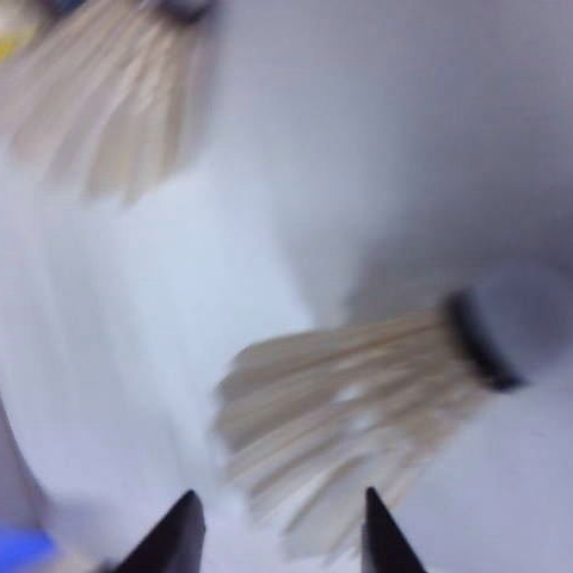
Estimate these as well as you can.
[INFO] move to the shuttlecock at (86, 104) in tool frame: Left by 0.073 m, then up by 0.040 m, then forward by 0.114 m.
